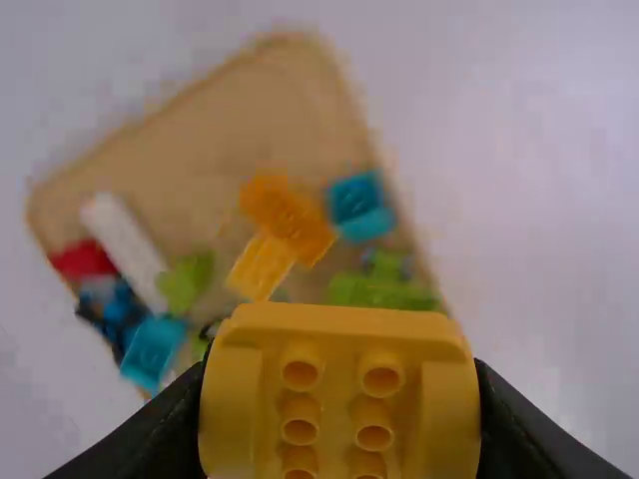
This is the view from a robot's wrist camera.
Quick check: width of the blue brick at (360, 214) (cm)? ~3.5 cm.
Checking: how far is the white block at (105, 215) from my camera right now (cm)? ~27.8 cm.
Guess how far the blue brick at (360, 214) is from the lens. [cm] ~23.9 cm.
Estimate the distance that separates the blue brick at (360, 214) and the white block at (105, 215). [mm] ~184 mm.
